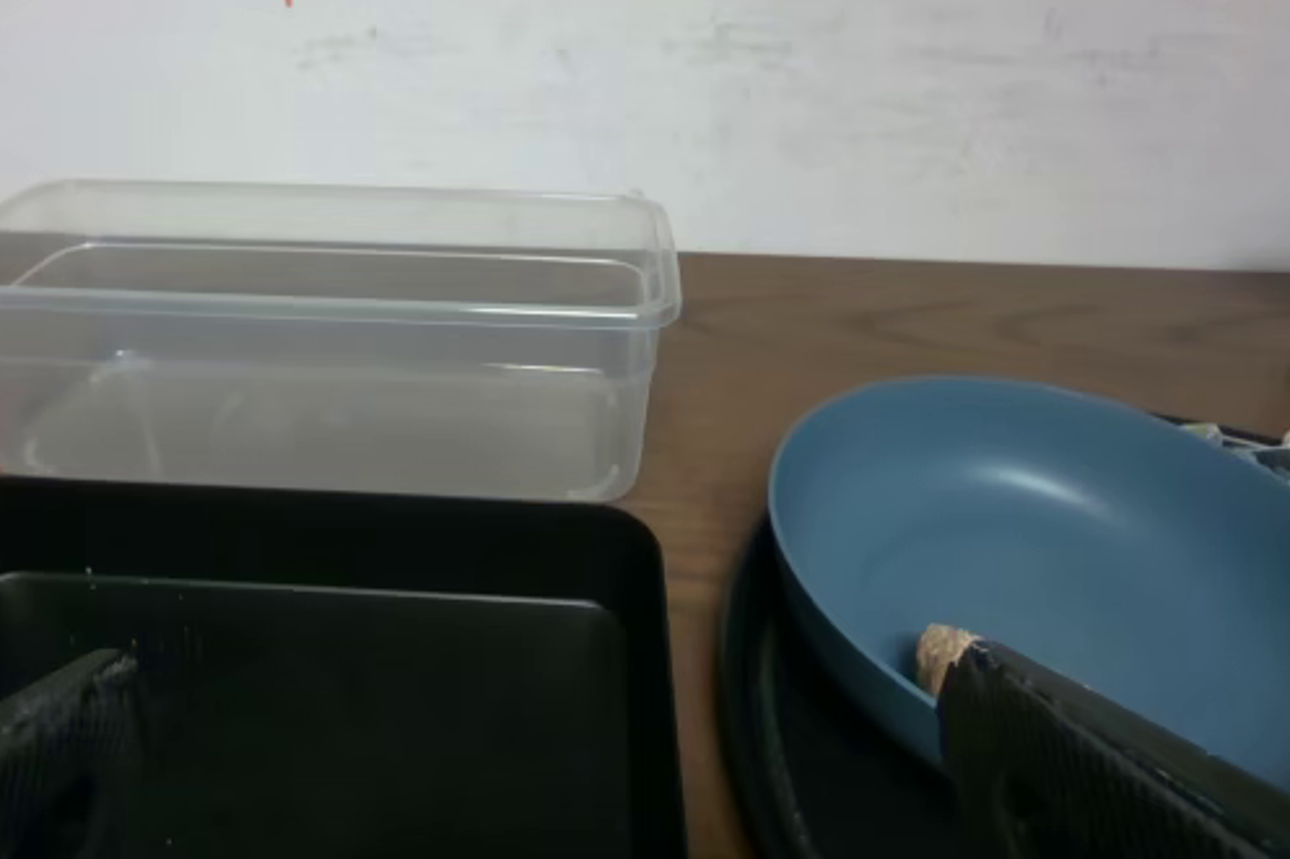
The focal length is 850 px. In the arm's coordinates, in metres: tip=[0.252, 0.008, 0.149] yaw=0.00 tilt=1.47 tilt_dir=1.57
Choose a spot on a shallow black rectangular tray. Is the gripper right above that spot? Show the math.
Shallow black rectangular tray: at (401, 650)
Spot straight below the gripper: below the picture
Error right in the picture ≈ -0.046 m
Error up in the picture ≈ 0.140 m
Picture right, in the arm's axes = (cos(yaw), sin(yaw)) = (cos(0.00), sin(0.00)) = (1.000, 0.000)
Picture up, in the arm's axes = (-sin(yaw), cos(yaw)) = (0.000, 1.000)
Move = error right × picture right + error up × picture up = -0.046 × (1.000, 0.000) + 0.140 × (0.000, 1.000) = (-0.046, 0.140) m
Goal = tip + move = (0.252, 0.008) + (-0.046, 0.140) = (0.206, 0.148) m
Length of the move = √((-0.046)² + 0.140²) = 0.147 m
Lined up (within 0.02 m)? 0.147 ≥ 0.02, so no
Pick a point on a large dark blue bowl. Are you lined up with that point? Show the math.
Large dark blue bowl: at (1000, 509)
Spot straight below the gripper: below the picture
Error right in the picture ≈ 0.195 m
Error up in the picture ≈ 0.211 m
Picture right, in the arm's axes = (cos(yaw), sin(yaw)) = (cos(0.00), sin(0.00)) = (1.000, 0.000)
Picture up, in the arm's axes = (-sin(yaw), cos(yaw)) = (0.000, 1.000)
Move = error right × picture right + error up × picture up = 0.195 × (1.000, 0.000) + 0.211 × (0.000, 1.000) = (0.195, 0.211) m
Goal = tip + move = (0.252, 0.008) + (0.195, 0.211) = (0.447, 0.219) m
Length of the move = √(0.195² + 0.211²) = 0.287 m
Lined up (within 0.02 m)? 0.287 ≥ 0.02, so no
